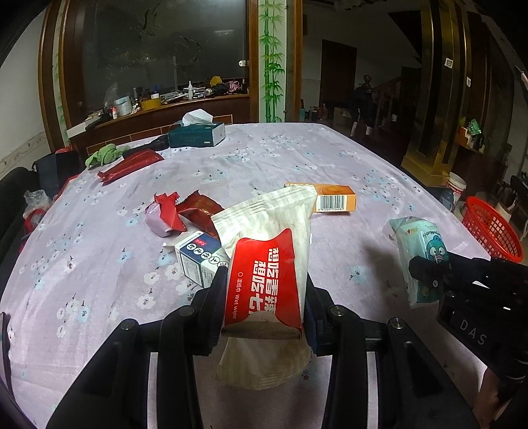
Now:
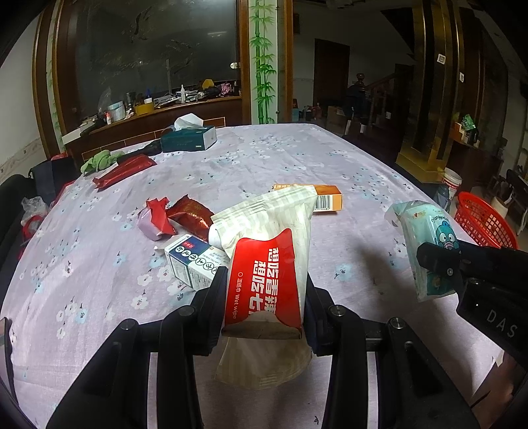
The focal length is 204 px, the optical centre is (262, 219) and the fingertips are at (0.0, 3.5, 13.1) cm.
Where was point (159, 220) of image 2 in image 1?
[169, 215]
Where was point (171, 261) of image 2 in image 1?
[182, 259]
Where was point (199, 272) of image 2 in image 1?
[212, 271]
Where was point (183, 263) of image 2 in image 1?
[196, 261]
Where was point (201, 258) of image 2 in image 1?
[214, 256]
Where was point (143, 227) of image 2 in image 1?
[150, 223]
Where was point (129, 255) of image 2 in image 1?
[135, 252]
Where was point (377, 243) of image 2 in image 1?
[389, 246]
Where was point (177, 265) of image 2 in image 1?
[188, 263]
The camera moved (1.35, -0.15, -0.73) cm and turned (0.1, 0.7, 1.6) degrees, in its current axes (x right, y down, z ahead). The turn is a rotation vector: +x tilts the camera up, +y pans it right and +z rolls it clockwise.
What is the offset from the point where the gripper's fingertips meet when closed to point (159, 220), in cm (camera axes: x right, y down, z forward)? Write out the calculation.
In image 1: (169, 215)
Lens distortion: small
Without the rotation = (169, 215) rotated by (-0.1, -0.7, -1.6) degrees = (166, 218)
Parallax in x = 166 − 159 = 7 px, too small to triangulate
Estimated depth ≈ 21.4 cm
Right of the camera ≈ -11.9 cm
Down from the camera ≈ 0.1 cm
Offset = (right, down, depth) − fingertips = (-11.9, 0.1, 21.4) − (0.0, 3.5, 13.1) = (-11.9, -3.4, 8.3) cm
Would the fingertips close on that exact spot? no
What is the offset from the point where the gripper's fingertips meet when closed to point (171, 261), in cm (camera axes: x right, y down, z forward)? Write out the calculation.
In image 1: (182, 259)
Lens distortion: small
Without the rotation = (182, 259) rotated by (-0.1, -0.7, -1.6) degrees = (180, 262)
Parallax in x = 180 − 171 = 9 px, too small to triangulate
Estimated depth ≈ 18.6 cm
Right of the camera ≈ -9.1 cm
Down from the camera ≈ 4.2 cm
Offset = (right, down, depth) − fingertips = (-9.1, 4.2, 18.6) − (0.0, 3.5, 13.1) = (-9.1, 0.7, 5.5) cm
Would the fingertips close on that exact spot? no
